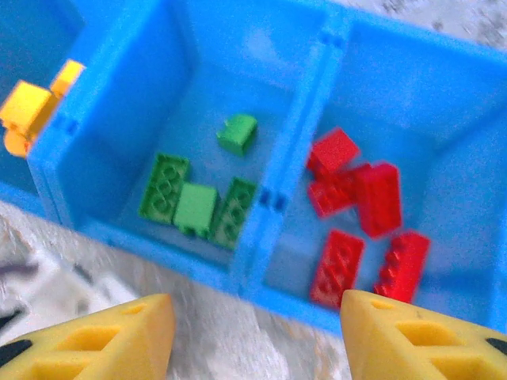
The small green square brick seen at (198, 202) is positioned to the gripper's left.
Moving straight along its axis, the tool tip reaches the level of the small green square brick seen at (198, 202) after 17.5 centimetres.
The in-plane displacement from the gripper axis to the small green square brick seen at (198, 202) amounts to 5.0 centimetres left and 5.5 centimetres down.
